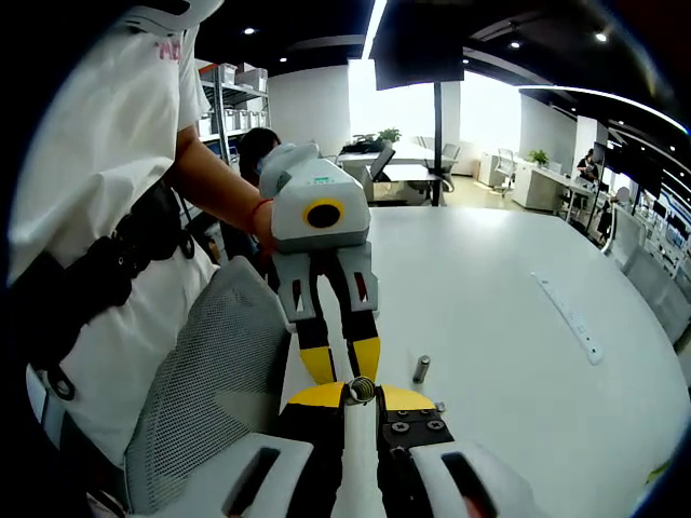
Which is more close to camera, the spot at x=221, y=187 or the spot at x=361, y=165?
spot at x=221, y=187
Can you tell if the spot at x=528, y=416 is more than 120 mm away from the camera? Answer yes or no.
yes
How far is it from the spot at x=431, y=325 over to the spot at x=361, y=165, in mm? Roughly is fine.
1960
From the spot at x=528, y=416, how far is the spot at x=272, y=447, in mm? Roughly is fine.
357
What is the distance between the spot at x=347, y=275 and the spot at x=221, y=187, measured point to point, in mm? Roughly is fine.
200
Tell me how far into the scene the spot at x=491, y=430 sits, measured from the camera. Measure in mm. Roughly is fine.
215
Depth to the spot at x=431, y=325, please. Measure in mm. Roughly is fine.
375
